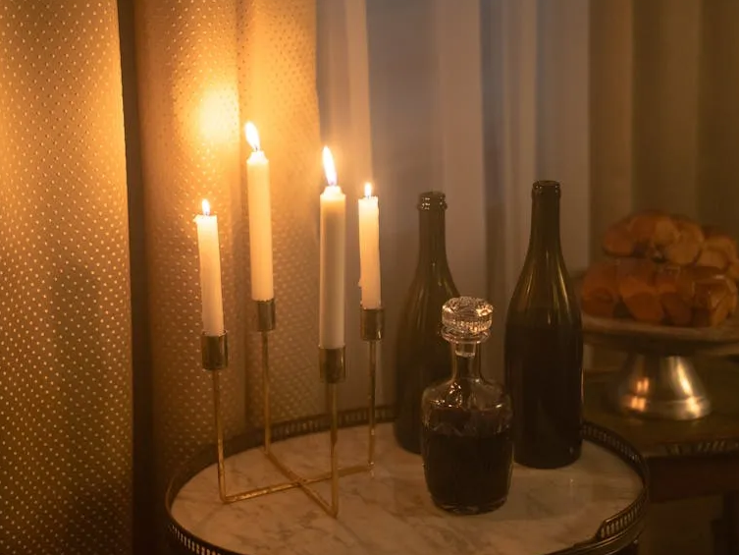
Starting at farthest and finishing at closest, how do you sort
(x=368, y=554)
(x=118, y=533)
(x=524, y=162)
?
(x=524, y=162) → (x=118, y=533) → (x=368, y=554)

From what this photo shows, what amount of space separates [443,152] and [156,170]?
40cm

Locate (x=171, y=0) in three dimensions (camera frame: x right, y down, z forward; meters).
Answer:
(-0.20, -0.28, 1.06)

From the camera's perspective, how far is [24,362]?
1.08m

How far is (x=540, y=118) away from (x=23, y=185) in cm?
70

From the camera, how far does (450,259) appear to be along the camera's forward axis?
138 centimetres

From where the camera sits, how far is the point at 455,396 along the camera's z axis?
3.29ft

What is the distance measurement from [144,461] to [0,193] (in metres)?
0.41

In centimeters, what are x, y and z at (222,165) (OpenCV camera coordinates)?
(-16, -12, 113)

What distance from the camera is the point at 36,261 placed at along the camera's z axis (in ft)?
3.50

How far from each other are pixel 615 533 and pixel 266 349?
0.40 metres

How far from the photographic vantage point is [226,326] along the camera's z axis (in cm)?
119

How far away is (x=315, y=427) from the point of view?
122 cm

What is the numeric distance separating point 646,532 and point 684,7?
30.8 inches

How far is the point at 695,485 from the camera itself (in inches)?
48.0

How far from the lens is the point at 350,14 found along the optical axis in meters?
1.25

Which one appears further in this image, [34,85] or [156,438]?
[156,438]

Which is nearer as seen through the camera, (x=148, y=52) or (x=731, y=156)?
(x=148, y=52)

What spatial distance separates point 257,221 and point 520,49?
19.5 inches

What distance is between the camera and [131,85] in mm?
1179

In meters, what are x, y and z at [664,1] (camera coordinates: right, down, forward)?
(0.40, -0.38, 1.44)

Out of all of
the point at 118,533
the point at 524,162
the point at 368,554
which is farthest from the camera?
the point at 524,162

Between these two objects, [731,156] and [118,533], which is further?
[731,156]
